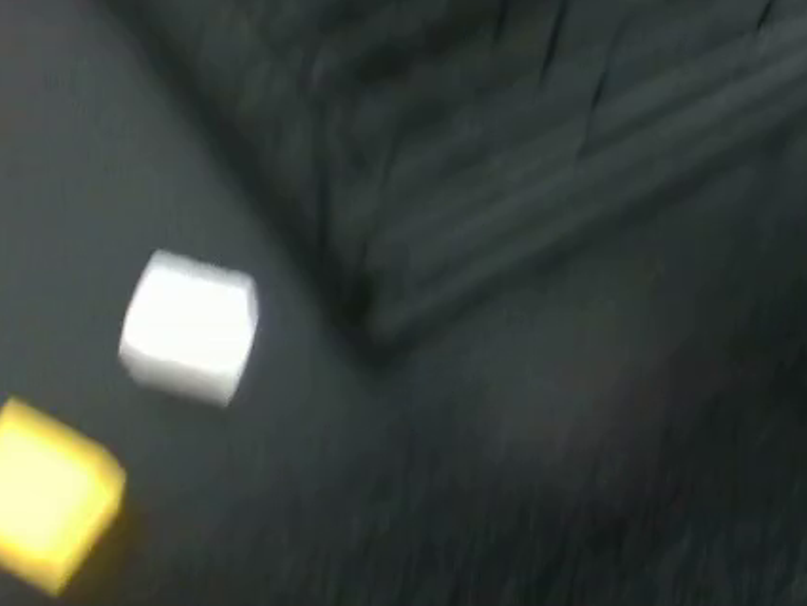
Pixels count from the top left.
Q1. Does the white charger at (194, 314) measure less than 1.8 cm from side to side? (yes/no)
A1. No.

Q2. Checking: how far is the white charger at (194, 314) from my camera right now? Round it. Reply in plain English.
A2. The z-distance from the camera to the white charger at (194, 314) is 40 cm.

